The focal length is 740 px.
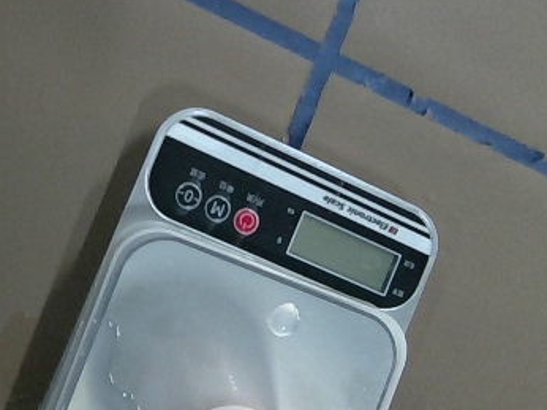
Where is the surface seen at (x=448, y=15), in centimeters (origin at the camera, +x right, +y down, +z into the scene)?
(9.5, -10.4, 41.0)

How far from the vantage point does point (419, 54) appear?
0.41 m

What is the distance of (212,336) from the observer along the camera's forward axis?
1.195 ft

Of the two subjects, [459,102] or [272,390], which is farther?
[459,102]

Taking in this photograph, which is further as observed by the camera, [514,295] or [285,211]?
[514,295]

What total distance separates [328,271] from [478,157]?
11.7 centimetres

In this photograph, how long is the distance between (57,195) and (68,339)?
0.227ft

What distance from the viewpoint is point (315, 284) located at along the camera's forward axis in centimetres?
38.1

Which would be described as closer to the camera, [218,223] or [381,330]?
[218,223]

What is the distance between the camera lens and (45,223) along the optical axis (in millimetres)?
345

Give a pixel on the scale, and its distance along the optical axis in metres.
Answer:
[328,244], 0.380 metres

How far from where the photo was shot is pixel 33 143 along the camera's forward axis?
0.34 meters

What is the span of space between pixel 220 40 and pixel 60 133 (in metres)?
0.09

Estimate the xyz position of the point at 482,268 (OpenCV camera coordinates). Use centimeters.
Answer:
(11.8, 3.6, 43.2)

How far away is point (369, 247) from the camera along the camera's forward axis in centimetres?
38.9

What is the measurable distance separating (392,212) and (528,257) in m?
0.10

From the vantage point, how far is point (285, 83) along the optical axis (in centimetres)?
38.3

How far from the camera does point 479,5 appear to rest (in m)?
0.42
